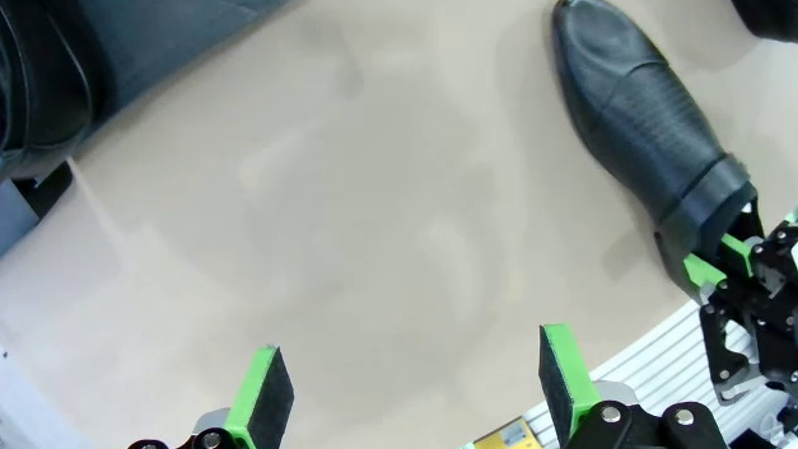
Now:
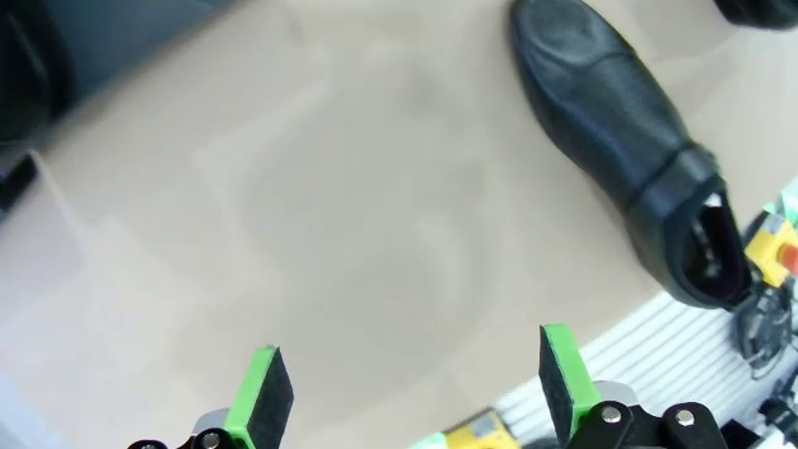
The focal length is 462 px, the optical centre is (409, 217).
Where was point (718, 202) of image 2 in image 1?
[749, 211]
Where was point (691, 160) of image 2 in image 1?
[725, 170]
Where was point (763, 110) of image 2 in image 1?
[786, 119]
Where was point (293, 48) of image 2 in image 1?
[335, 57]
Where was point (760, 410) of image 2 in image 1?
[777, 418]
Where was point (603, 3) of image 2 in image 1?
[636, 15]
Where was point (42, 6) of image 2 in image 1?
[80, 9]
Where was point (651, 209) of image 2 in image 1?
[687, 218]
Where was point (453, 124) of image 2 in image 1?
[493, 133]
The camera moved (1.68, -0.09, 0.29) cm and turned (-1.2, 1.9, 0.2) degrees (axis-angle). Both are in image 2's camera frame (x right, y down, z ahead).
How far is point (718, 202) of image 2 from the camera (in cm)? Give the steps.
Same point in image 1: (749, 211)
Lens distortion: too large to triangulate
Depth ~ 26.1 cm
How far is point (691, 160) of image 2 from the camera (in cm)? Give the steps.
Same point in image 1: (725, 170)
Lens distortion: too large to triangulate
Depth ~ 24.8 cm
